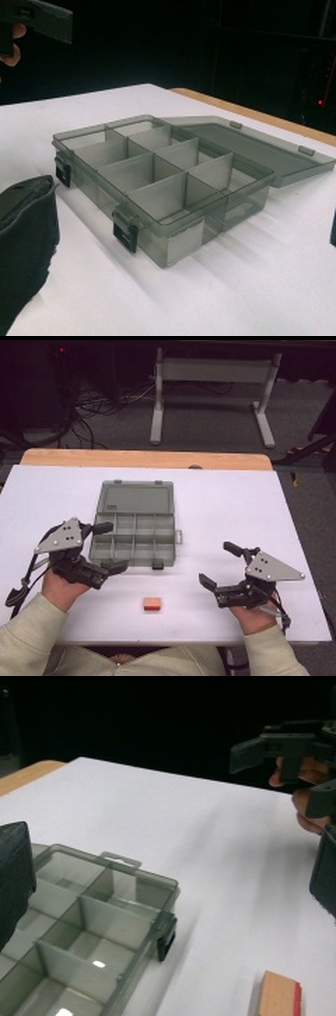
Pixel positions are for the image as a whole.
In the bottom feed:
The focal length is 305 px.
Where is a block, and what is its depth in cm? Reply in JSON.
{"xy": [277, 995], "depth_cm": 20.3}
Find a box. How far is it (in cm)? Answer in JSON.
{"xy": [80, 925], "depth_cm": 25.0}
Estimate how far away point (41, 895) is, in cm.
25.9
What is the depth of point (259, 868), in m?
0.340
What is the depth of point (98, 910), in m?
0.237
